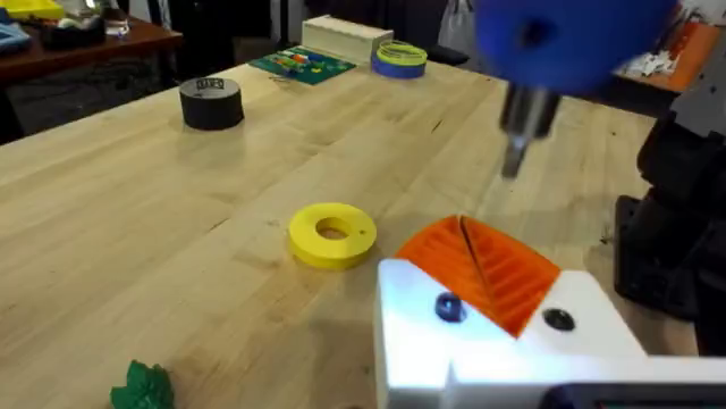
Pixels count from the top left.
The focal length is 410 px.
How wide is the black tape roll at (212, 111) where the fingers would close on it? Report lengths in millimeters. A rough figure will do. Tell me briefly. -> roughly 81 millimetres
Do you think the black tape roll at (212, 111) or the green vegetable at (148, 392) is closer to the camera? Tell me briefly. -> The green vegetable is closest.
